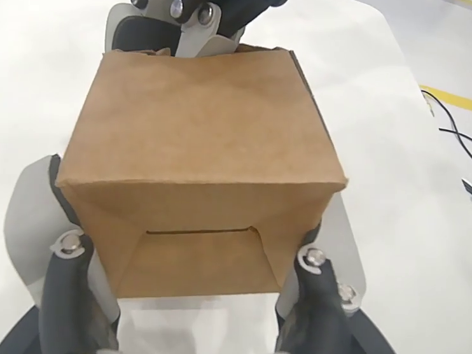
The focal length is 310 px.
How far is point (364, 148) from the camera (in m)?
0.29
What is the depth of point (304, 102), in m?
0.11
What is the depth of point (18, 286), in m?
0.17
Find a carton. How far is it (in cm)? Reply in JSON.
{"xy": [200, 125], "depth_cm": 10.0}
